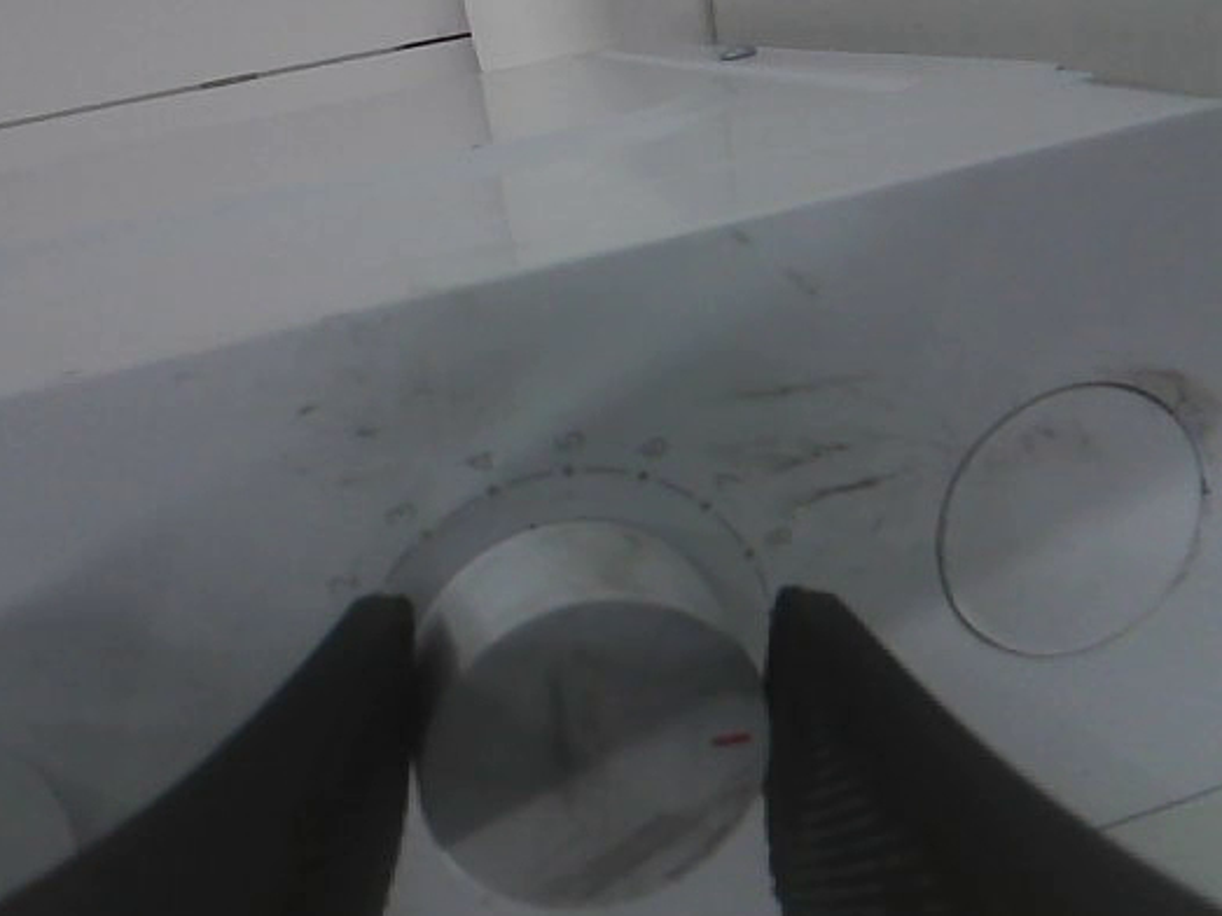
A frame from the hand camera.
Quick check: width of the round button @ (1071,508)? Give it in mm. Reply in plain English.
To fit around the round button @ (1071,508), the fingers should spread 35 mm.
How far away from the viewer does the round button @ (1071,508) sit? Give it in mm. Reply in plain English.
The round button @ (1071,508) appears at a camera distance of 142 mm.
